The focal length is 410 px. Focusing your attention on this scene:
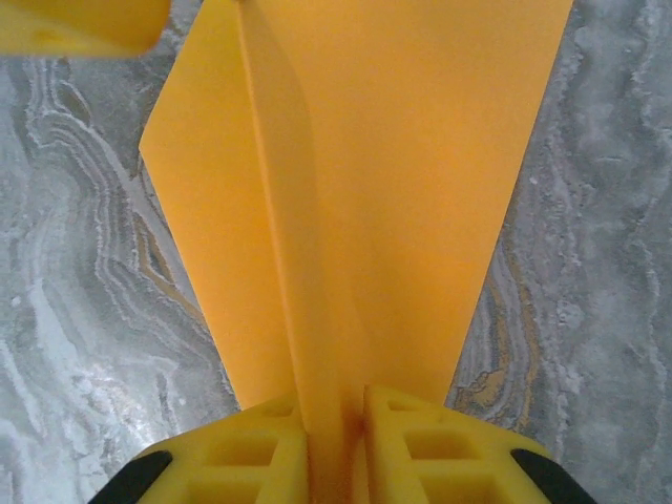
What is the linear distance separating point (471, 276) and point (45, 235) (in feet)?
0.373

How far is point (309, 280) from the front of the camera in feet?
0.327

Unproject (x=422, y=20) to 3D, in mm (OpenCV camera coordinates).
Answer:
(23, -63, 110)

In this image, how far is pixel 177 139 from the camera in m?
0.110

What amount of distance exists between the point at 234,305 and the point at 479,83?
8.5 cm

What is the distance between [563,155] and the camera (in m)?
0.105

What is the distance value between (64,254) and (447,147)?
0.106m

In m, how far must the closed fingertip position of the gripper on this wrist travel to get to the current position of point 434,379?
0.023

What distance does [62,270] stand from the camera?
109 millimetres

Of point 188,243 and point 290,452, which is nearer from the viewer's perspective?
point 290,452

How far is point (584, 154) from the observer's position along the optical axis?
0.105 meters

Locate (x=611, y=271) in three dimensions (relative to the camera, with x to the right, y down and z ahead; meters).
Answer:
(0.067, 0.005, 0.100)

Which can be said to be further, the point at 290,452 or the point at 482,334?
the point at 482,334

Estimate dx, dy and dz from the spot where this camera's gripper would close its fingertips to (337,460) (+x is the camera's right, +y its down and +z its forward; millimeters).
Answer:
(-1, 9, -7)

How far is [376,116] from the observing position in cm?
10.7

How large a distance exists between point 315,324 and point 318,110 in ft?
0.182

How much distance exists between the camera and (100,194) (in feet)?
0.367

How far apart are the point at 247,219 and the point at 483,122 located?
0.215 feet

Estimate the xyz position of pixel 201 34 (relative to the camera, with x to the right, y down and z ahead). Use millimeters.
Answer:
(-38, -62, 115)

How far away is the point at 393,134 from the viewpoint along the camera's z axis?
106 millimetres

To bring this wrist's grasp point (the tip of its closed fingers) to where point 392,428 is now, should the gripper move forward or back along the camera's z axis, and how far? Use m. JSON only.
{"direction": "back", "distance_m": 0.023}

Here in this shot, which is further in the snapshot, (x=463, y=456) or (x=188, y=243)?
(x=188, y=243)

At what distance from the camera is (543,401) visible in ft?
0.317

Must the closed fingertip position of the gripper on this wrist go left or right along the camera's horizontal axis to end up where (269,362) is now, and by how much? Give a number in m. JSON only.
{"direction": "left", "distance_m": 0.017}
